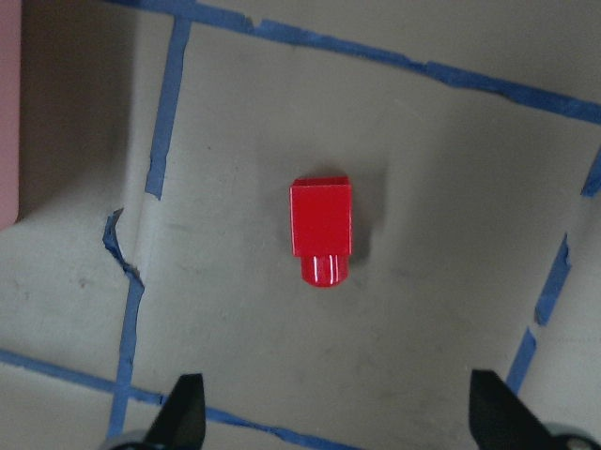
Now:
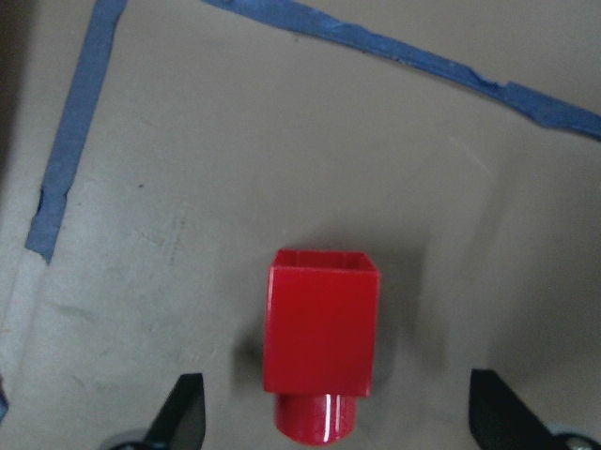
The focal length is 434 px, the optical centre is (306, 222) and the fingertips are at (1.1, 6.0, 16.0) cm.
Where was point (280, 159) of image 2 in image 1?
[291, 124]
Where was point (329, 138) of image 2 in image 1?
[319, 108]
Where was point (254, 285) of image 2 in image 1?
[283, 201]
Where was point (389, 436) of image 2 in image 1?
[373, 287]
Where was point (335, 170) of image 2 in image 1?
[325, 127]
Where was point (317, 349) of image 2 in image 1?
[320, 230]
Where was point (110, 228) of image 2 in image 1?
[193, 175]
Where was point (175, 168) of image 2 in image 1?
[228, 135]
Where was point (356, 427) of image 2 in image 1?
[350, 277]
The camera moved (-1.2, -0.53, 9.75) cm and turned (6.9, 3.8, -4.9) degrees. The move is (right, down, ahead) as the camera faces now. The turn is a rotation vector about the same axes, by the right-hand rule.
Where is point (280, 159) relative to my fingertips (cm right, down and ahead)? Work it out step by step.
In image 1: (291, 124)
Lens distortion: small
Corrected for the turn = (291, 124) rotated by (-6.9, -3.8, 4.9) degrees = (269, 175)
Parallax in y = 175 − 159 = 16 px
Pixels from centre = 175 − 222 = -47 px
Depth = (focal length × move down − pixels from centre × move ahead) ÷ parallax = (434 × (-0.53) − (-47) × 9.75) ÷ 16 = (-230.02 − (-458.25)) ÷ 16 = 228.23 ÷ 16 = 14.3 cm
Right of the camera = (x − centre x) × depth ÷ focal length = (280 − 306) × 14.3 ÷ 434 = -0.9 cm
Down from the camera = (y − centre y) × depth ÷ focal length = (159 − 222) × 14.3 ÷ 434 = -2.1 cm
From the fingertips = (right, down, depth) − fingertips = (-0.9, -2.1, 14.3) − (1.1, 6.0, 16.0) = (-2.0, -8.1, -1.7) cm
Would closing now pinch that exact spot? no
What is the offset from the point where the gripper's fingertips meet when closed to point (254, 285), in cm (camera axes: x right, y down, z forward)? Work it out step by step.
In image 1: (283, 201)
Lens distortion: small
Corrected for the turn = (283, 201) rotated by (-6.9, -3.8, 4.9) degrees = (254, 250)
Parallax in y = 250 − 285 = -35 px
Pixels from centre = 250 − 222 = 28 px
Depth = (focal length × move down − pixels from centre × move ahead) ÷ parallax = (434 × (-0.53) − 28 × 9.75) ÷ (-35) = (-230.02 − 273) ÷ (-35) = -503.02 ÷ (-35) = 14.4 cm
Right of the camera = (x − centre x) × depth ÷ focal length = (254 − 306) × 14.4 ÷ 434 = -1.7 cm
Down from the camera = (y − centre y) × depth ÷ focal length = (285 − 222) × 14.4 ÷ 434 = 2.1 cm
From the fingertips = (right, down, depth) − fingertips = (-1.7, 2.1, 14.4) − (1.1, 6.0, 16.0) = (-2.8, -3.9, -1.6) cm
Would closing now pinch that exact spot? no
